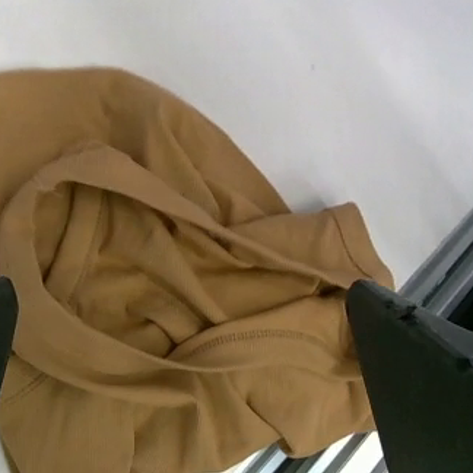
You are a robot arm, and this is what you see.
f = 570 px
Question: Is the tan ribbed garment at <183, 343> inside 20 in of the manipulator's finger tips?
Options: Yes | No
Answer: Yes

